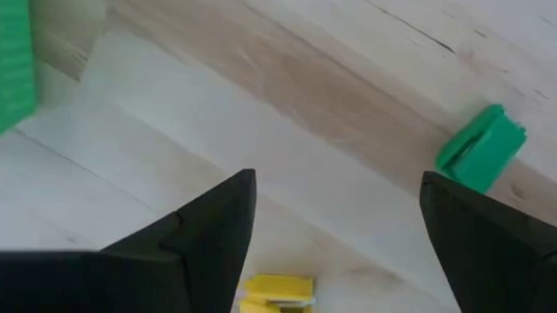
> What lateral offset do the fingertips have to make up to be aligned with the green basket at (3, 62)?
Roughly 5.6 inches to the left.
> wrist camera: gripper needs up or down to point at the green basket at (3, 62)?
Direction: up.
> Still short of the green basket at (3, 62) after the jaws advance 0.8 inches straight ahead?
yep
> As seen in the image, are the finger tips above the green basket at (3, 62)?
Nope.
